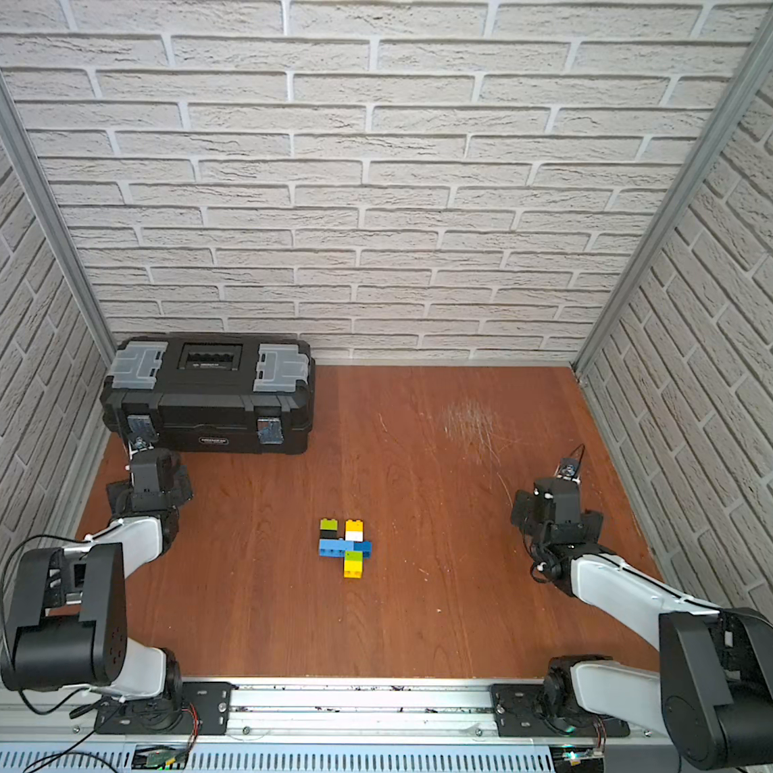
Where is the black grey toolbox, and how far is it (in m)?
(162, 393), 0.921 m
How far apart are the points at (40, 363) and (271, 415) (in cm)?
45.9
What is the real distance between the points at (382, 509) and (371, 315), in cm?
46.2
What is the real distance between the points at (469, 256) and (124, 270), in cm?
75.0
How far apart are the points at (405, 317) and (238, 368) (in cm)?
44.0
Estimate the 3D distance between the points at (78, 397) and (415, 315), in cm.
79.9
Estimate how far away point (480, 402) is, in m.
1.157
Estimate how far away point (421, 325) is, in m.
1.187
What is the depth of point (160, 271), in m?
1.071
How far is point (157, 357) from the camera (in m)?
0.988
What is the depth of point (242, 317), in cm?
117.3
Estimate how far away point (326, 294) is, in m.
1.121
